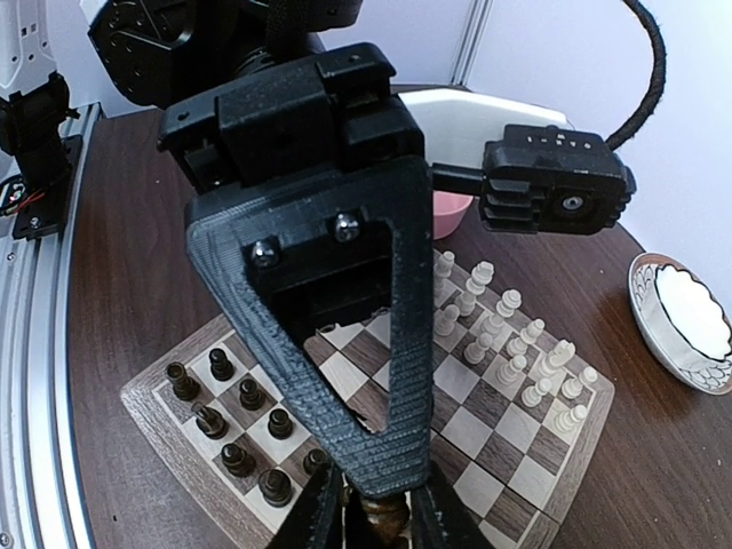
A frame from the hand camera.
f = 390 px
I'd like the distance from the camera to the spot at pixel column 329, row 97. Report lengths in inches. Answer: 3.4
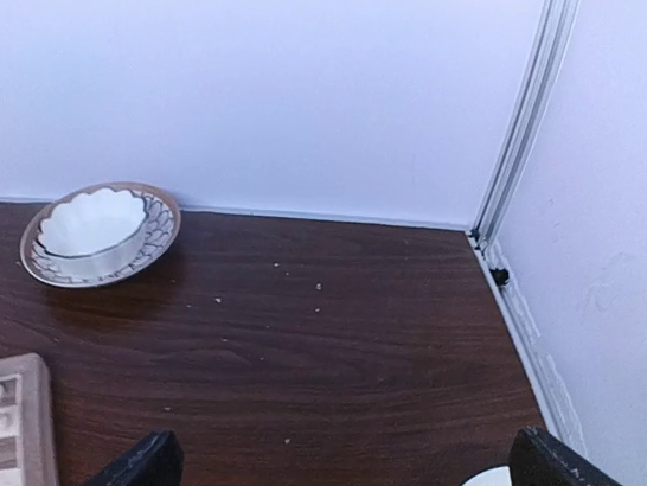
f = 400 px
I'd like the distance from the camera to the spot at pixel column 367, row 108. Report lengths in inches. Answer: 19.5
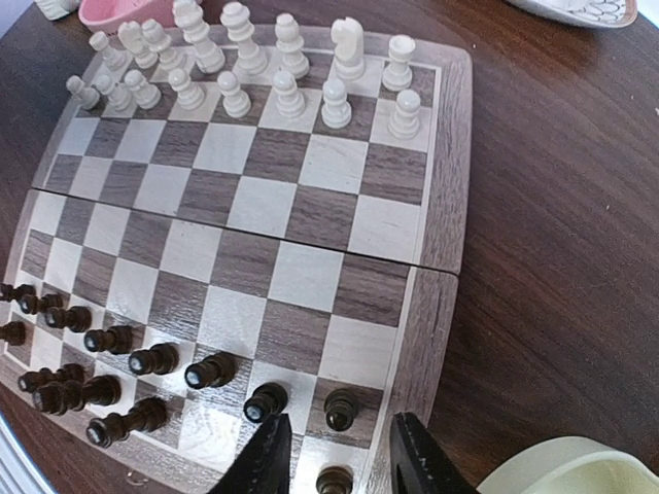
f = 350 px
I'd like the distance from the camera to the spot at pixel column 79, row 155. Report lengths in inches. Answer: 7.4
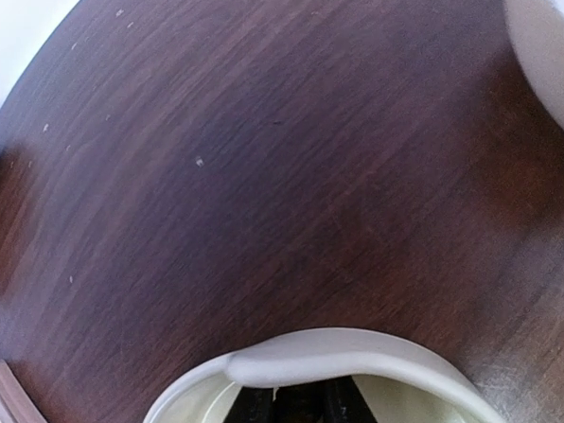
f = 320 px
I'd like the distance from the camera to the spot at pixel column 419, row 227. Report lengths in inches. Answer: 4.2
